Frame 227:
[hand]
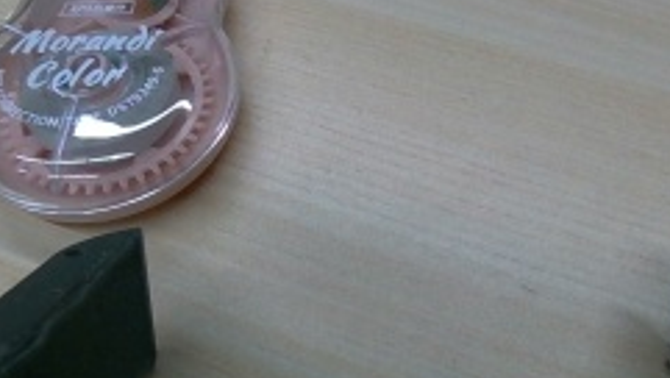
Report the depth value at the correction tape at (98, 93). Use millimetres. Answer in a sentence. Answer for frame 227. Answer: The camera sees the correction tape at (98, 93) at a depth of 112 mm.
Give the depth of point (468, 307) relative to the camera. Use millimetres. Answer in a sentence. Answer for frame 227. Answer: From where the picture was taken, point (468, 307) is about 105 mm away.
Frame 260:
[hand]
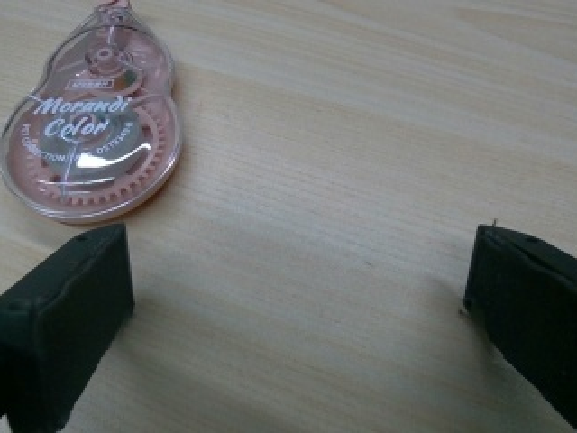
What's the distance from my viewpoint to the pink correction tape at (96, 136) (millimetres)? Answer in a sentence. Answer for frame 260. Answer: The scene depth at the pink correction tape at (96, 136) is 107 mm.
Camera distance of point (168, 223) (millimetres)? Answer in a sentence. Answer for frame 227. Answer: In camera coordinates, point (168, 223) has a depth of 116 mm.
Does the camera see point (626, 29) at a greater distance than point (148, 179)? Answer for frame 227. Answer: yes
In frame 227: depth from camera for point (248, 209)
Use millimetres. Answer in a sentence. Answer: Point (248, 209) is at a depth of 117 mm.
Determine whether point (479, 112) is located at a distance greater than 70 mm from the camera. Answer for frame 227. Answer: yes
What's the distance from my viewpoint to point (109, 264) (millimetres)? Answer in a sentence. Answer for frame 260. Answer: From the look of it, point (109, 264) is 75 mm from the camera.
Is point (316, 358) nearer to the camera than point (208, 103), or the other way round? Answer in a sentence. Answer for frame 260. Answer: Between point (208, 103) and point (316, 358), the one that comes first in depth is point (316, 358).
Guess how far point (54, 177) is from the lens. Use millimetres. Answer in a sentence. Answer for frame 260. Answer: The scene depth at point (54, 177) is 104 mm.
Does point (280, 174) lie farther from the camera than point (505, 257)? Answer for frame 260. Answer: yes
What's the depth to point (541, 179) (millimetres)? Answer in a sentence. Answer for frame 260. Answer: Measured from the camera, point (541, 179) is 127 mm away.
